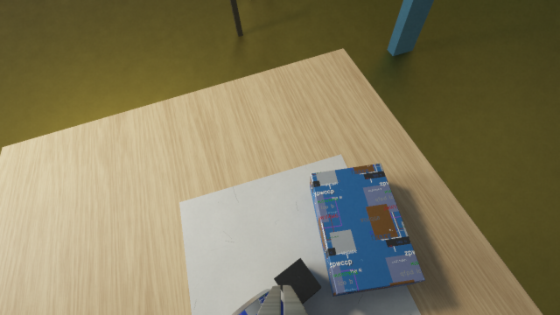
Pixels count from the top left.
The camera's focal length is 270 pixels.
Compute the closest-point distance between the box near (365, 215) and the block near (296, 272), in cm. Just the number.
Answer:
1.4
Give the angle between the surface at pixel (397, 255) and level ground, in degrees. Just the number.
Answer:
0
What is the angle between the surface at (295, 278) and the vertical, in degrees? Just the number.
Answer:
90
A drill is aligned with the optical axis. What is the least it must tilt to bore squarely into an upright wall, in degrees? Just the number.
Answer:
59
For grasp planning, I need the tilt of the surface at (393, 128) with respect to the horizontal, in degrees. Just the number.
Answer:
0
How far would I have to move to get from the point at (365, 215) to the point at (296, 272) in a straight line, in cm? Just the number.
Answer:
10.5
